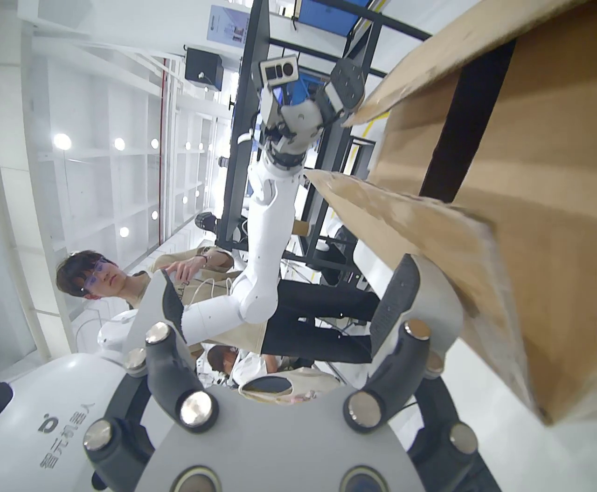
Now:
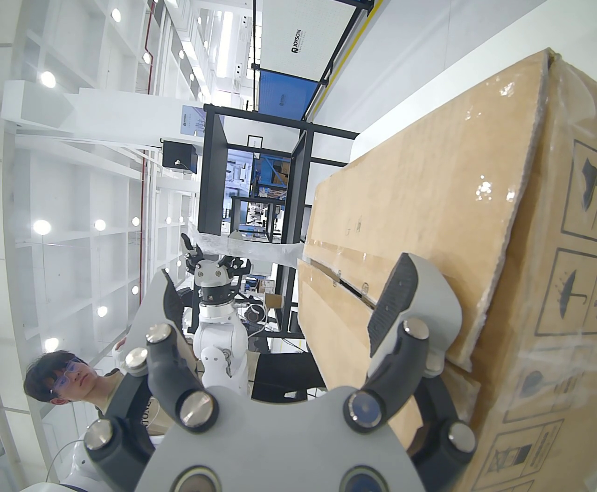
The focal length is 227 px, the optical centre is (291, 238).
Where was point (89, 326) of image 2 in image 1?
[112, 245]
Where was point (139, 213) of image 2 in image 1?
[158, 134]
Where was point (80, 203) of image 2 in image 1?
[100, 118]
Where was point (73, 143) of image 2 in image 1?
[91, 51]
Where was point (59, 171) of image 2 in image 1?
[77, 81]
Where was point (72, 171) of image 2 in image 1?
[90, 82]
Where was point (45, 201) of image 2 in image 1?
[65, 113]
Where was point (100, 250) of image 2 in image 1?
[121, 170]
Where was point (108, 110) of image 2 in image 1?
[127, 12]
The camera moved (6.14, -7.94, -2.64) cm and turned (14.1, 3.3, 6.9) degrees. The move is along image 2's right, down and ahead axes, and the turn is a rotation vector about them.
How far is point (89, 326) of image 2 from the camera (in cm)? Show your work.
Same point in image 1: (112, 245)
Lens distortion: too large to triangulate
Depth ~ 376.3 cm
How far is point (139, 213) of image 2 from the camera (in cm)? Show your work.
Same point in image 1: (158, 134)
Lens distortion: small
With the camera's turn undone = (158, 134) rotated by (-14.1, -3.3, -6.9) degrees = (142, 210)
Parallax in x = 142 - 139 = 3 px, too small to triangulate
Depth ~ 460.6 cm
